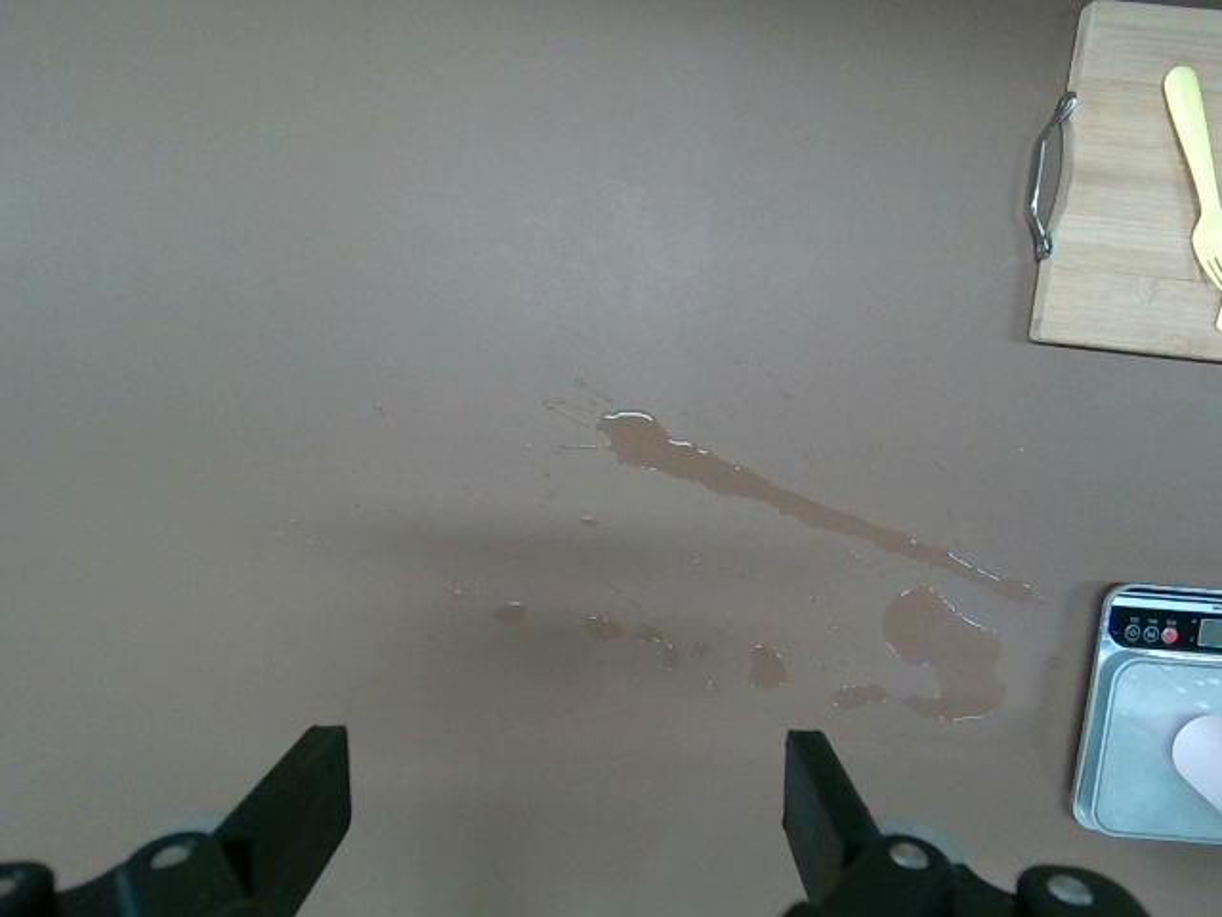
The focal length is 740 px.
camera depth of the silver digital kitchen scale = 56.1cm
